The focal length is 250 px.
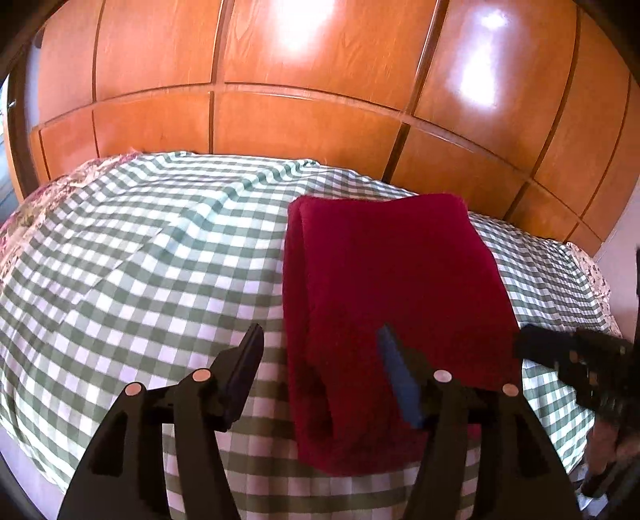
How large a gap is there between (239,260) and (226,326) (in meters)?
0.08

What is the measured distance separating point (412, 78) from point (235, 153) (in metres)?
0.39

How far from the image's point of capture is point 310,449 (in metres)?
0.11

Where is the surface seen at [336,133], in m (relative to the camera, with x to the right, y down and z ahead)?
(0.039, -0.262, 0.426)

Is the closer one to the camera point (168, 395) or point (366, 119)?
point (168, 395)

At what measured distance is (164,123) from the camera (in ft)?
1.28

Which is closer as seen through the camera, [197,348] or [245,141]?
[197,348]

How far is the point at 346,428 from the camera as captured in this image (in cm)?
11.4

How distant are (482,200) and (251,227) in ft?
1.82

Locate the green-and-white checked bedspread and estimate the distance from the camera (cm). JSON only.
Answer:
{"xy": [152, 248], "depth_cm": 20.8}

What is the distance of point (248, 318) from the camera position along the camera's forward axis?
202mm

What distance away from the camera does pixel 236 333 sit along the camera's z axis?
7.47 inches

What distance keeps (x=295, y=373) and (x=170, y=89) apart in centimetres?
56.0

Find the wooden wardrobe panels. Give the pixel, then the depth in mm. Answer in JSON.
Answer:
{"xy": [304, 124], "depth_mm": 416}

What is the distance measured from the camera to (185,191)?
0.30 metres

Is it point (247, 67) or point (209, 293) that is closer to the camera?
point (209, 293)

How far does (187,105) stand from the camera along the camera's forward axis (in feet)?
1.22

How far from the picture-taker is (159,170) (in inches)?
13.61

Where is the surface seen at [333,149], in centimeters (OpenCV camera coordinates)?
(3.5, -23.7, 45.1)
